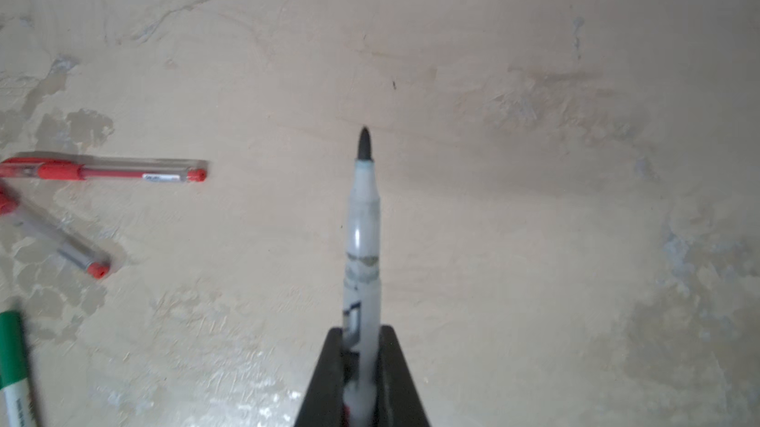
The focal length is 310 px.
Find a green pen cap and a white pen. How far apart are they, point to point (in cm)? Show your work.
Green pen cap: at (5, 324), depth ≈ 20.2 cm
White pen: at (354, 271), depth ≈ 8.5 cm
Offset across the image ≈ 24.0 cm
Depth offset = 20.2 - 8.5 = 11.7 cm
Total distance = √(offset across the image² + depth offset²) = √(24.0² + 11.7²) = 26.7 cm
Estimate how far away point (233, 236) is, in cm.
20.0
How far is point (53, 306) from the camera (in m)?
0.21
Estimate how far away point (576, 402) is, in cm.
17.0
